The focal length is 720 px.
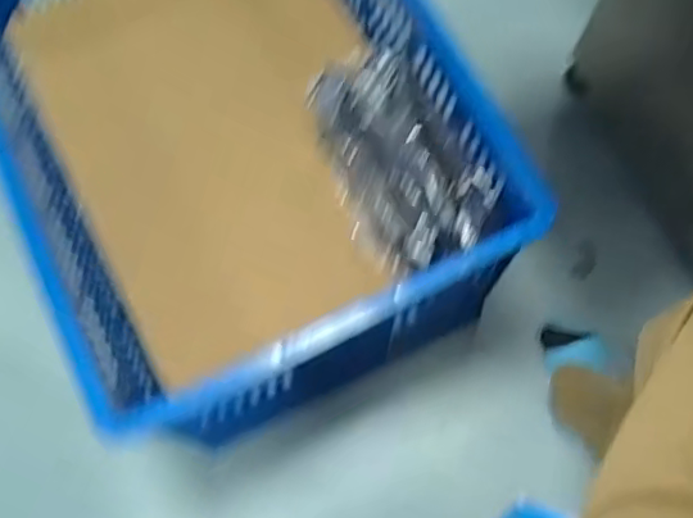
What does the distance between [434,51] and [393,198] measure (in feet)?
0.57

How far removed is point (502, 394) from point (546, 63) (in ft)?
3.11

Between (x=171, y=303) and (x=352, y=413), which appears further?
(x=352, y=413)

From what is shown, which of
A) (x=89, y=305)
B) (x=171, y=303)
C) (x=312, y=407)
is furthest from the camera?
(x=312, y=407)

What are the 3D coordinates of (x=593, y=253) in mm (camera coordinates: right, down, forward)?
(373, -9, 1085)

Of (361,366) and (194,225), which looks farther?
(361,366)

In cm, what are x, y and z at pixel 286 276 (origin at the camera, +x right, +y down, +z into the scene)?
(-6.9, 2.0, 83.1)

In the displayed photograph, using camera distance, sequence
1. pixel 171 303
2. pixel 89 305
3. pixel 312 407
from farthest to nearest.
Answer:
pixel 312 407 > pixel 171 303 > pixel 89 305

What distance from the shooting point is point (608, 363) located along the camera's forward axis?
0.94 metres

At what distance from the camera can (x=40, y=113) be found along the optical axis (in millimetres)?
850

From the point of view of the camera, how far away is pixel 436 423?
1.08 m

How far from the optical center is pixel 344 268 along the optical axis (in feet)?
2.72

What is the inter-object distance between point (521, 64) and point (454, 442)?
3.378 ft

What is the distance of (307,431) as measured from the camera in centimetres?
106.8

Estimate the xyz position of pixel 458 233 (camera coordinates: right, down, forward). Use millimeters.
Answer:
(117, -26, 751)

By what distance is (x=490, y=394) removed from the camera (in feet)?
3.54

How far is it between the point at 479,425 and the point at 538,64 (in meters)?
1.00

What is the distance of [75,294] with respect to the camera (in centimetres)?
73.8

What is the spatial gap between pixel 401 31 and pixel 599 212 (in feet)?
1.40

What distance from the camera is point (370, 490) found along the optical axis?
1.08 m

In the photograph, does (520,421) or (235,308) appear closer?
(235,308)

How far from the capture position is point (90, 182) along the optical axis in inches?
30.75

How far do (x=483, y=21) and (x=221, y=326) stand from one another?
1.15 metres
